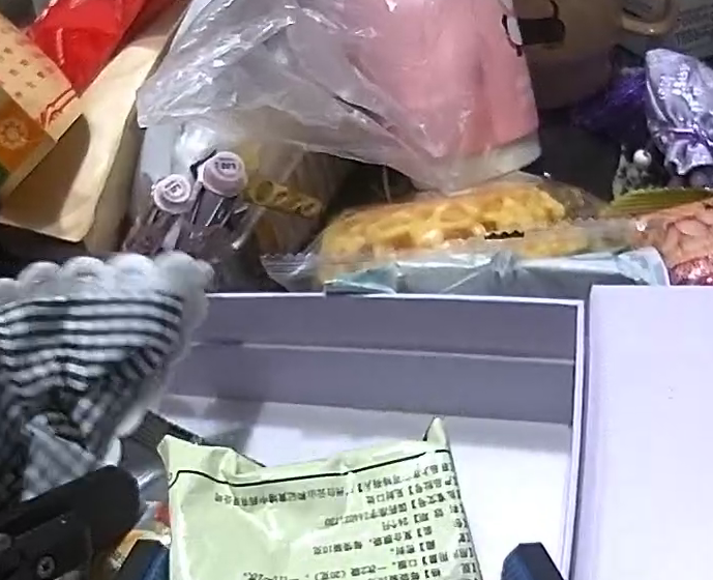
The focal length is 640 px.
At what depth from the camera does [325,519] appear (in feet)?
0.370

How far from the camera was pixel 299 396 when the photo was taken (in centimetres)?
20.8

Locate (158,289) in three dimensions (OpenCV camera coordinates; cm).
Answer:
(-4.7, -0.1, 14.9)

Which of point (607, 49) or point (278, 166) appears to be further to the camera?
point (607, 49)

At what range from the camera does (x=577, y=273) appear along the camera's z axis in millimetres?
157

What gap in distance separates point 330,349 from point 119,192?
11.6cm

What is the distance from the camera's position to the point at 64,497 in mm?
129

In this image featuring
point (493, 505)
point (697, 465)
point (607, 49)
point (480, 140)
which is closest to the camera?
point (697, 465)

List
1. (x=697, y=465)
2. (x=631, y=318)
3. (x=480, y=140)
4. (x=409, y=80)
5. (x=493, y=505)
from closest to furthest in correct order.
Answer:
(x=697, y=465) < (x=631, y=318) < (x=493, y=505) < (x=409, y=80) < (x=480, y=140)

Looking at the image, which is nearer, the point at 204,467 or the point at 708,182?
the point at 204,467

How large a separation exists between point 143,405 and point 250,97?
0.281ft

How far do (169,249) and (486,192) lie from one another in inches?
4.15

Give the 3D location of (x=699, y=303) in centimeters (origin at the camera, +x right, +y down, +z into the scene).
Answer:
(8.1, 0.1, 13.6)

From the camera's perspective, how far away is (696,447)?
0.113 meters

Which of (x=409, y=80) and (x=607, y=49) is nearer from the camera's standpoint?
(x=409, y=80)

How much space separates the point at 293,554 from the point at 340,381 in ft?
0.296

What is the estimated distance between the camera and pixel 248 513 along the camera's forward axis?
0.112 metres

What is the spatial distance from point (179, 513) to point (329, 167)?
153 millimetres

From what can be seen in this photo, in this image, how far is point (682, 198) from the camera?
196 millimetres

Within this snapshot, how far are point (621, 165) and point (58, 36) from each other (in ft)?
0.945

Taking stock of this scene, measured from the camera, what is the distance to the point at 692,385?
122mm

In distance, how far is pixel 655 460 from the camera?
4.51 inches

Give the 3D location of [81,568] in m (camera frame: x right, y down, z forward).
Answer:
(-0.064, 0.062, 0.126)
